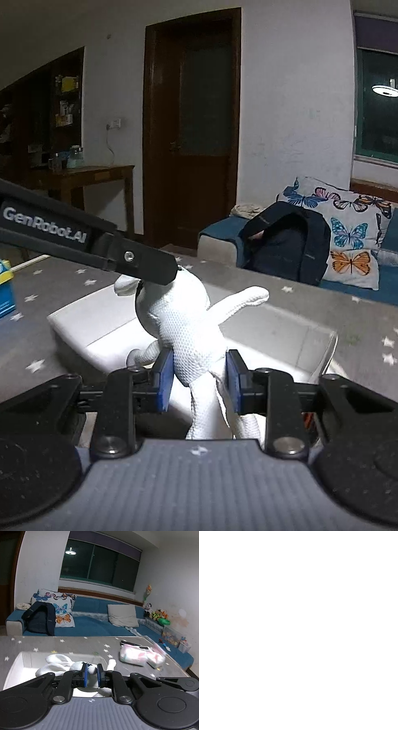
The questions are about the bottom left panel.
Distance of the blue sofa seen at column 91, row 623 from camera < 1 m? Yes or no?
No
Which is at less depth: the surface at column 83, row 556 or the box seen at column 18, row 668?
The box seen at column 18, row 668 is in front.
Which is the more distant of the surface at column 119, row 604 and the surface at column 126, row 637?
The surface at column 119, row 604 is the farther one.
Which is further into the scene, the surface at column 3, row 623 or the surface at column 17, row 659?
The surface at column 3, row 623 is the farther one.
